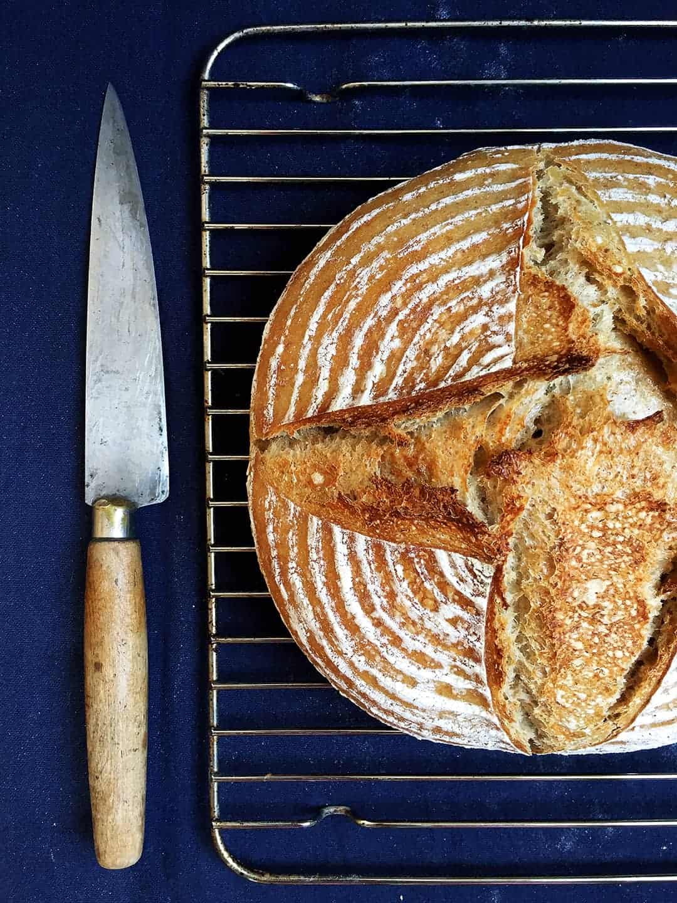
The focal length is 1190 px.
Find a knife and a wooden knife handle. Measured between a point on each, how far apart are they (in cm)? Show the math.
Knife: pixel (122, 486), depth ≈ 43.0 cm
Wooden knife handle: pixel (117, 699), depth ≈ 42.0 cm
Gap in the image plane ≈ 7.5 cm
Depth gap = 43.0 - 42.0 = 1.0 cm
Total distance = √(gap in the image plane² + depth gap²) = √(7.5² + 1.0²) = 7.6 cm
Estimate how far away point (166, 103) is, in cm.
44.2
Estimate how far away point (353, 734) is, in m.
0.447
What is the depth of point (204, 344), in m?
0.438
